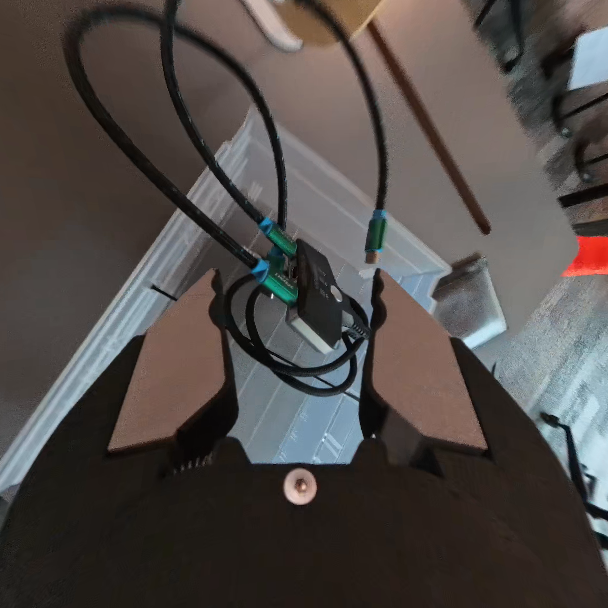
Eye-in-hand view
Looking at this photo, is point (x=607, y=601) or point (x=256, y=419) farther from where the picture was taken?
Point (x=256, y=419).
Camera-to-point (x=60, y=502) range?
5.1 centimeters.
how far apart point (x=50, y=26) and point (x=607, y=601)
43.0 centimeters.
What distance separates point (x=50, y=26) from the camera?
22.9 centimeters.
